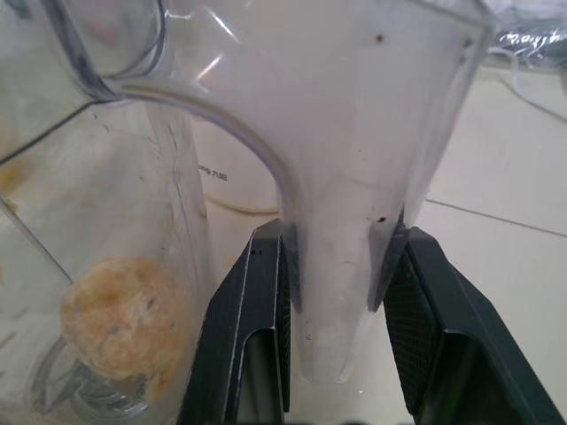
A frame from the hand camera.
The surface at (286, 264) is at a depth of 8 centimetres.
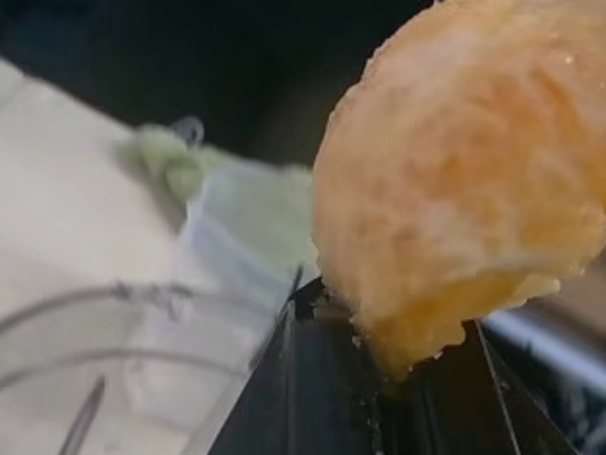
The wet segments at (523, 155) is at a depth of 7 centimetres.
